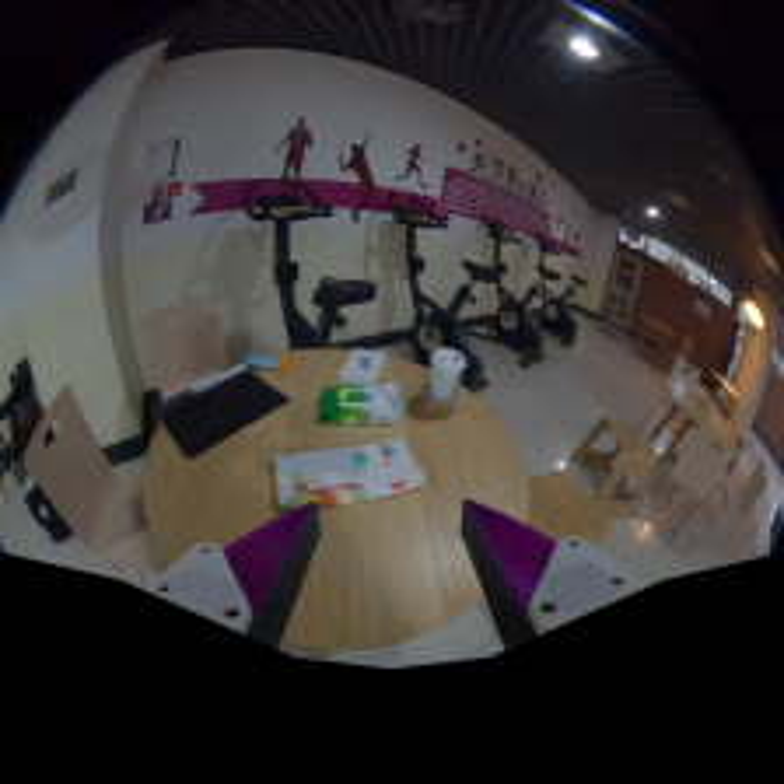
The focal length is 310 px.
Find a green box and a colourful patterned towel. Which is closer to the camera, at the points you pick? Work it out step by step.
Green box: at (358, 404), depth ≈ 74.6 cm
Colourful patterned towel: at (351, 467), depth ≈ 60.4 cm
Comparison: 60.4 < 74.6
Closer to the camera: colourful patterned towel
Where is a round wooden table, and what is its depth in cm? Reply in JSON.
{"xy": [404, 544], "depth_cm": 48.5}
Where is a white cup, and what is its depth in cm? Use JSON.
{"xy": [446, 379], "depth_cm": 77.2}
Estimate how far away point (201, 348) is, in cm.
137.9
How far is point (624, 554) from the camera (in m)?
1.239
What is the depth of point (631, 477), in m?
1.709
